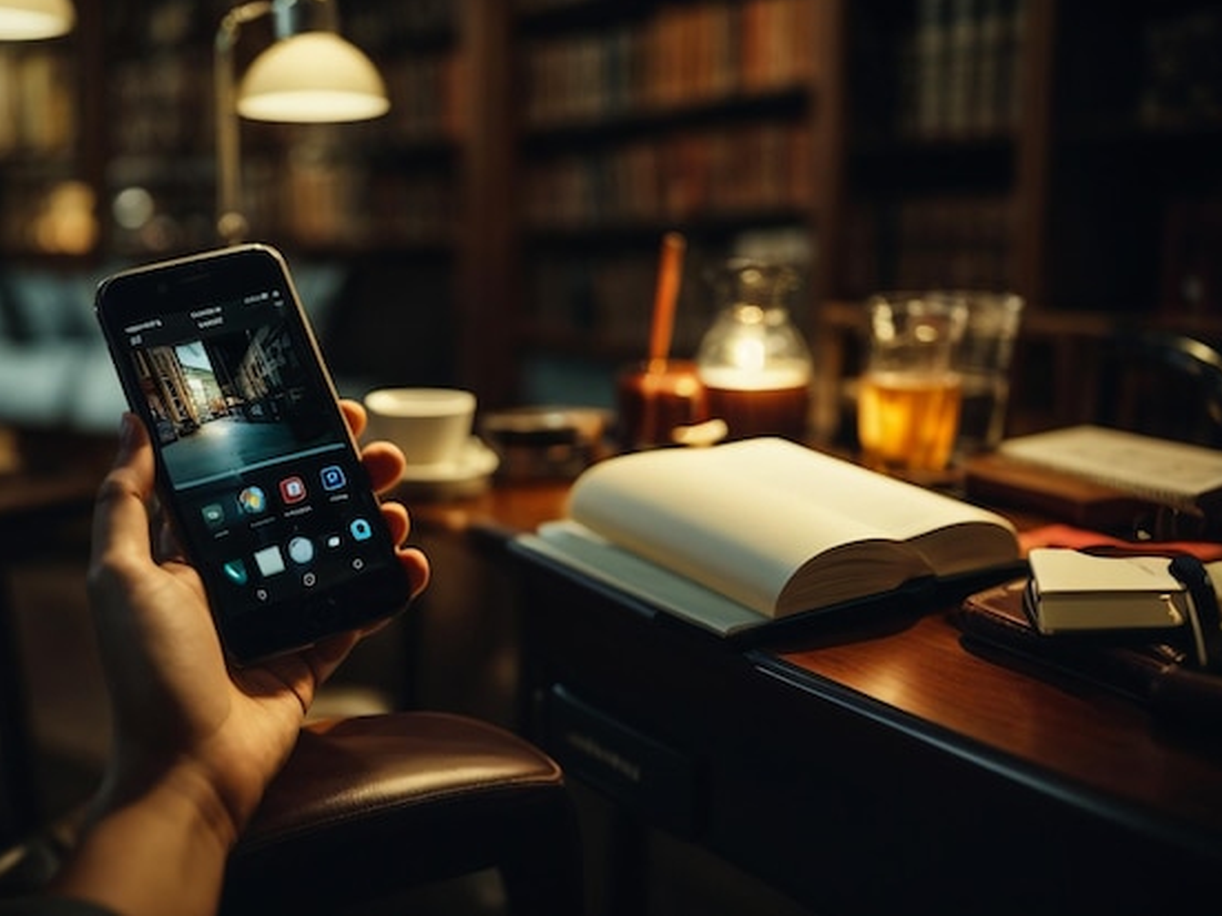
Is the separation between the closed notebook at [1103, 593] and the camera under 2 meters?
Yes.
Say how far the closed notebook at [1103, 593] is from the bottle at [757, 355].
0.55 meters.
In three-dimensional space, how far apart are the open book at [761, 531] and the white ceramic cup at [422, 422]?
0.45 meters.
